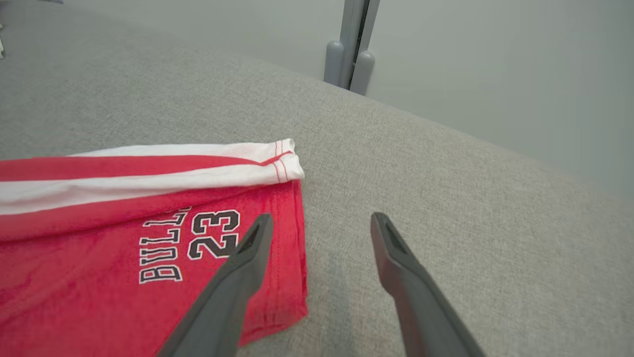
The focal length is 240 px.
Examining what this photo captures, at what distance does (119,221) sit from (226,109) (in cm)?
13.1

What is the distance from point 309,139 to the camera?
22.3 cm

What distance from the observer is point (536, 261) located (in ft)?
0.61

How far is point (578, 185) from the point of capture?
9.51 inches

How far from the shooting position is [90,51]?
0.26m

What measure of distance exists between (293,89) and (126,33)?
23.3 cm

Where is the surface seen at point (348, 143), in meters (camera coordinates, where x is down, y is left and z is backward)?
(-0.053, -0.029, -0.227)

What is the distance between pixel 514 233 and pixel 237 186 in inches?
8.82

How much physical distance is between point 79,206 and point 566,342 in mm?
338

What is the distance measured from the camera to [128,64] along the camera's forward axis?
255mm

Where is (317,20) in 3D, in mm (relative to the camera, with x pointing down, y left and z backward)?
(-383, -2, -514)

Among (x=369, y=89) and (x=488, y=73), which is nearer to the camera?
(x=488, y=73)

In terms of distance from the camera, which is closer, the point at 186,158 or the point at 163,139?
the point at 186,158

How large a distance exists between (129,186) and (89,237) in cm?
4.2

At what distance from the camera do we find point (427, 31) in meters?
0.45

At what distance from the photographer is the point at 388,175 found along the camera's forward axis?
0.697 feet

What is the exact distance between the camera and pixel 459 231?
0.19m

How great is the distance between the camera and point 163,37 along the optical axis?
294 millimetres

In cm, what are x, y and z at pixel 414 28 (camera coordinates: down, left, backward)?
(-32.6, -18.5, -45.5)

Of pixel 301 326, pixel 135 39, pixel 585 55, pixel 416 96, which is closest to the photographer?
pixel 301 326

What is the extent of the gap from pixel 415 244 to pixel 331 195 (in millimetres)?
73

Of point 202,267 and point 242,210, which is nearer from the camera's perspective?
point 202,267

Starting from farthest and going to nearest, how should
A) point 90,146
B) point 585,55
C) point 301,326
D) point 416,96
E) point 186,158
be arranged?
point 416,96 > point 585,55 > point 90,146 > point 186,158 > point 301,326
